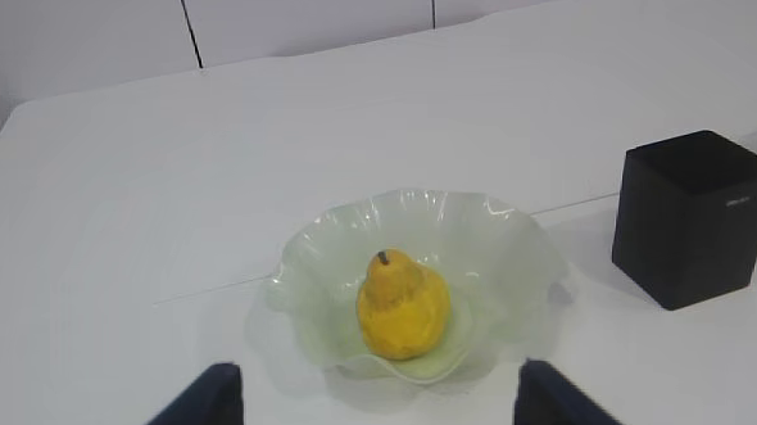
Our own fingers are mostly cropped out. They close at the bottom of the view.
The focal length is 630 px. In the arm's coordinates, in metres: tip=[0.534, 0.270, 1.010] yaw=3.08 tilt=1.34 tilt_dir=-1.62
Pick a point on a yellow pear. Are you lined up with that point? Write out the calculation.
Yellow pear: at (403, 307)
Going straight down, the gripper lands: below the picture
Gap right in the picture ≈ 0.009 m
Gap up in the picture ≈ 0.247 m
Picture right, in the arm's axes = (cos(yaw), sin(yaw)) = (cos(3.08), sin(3.08)) = (-0.998, 0.062)
Picture up, in the arm's axes = (-sin(yaw), cos(yaw)) = (-0.062, -0.998)
Move = gap right · picture right + gap up · picture up = 0.009 · (-0.998, 0.062) + 0.247 · (-0.062, -0.998) = (-0.024, -0.246) m
New position = tip + move = (0.534, 0.270) + (-0.024, -0.246) = (0.510, 0.024) m
Distance to move = √((-0.024)² + (-0.246)²) = 0.247 m
Lined up (within 0.02 m)? 0.247 ≥ 0.02, so no
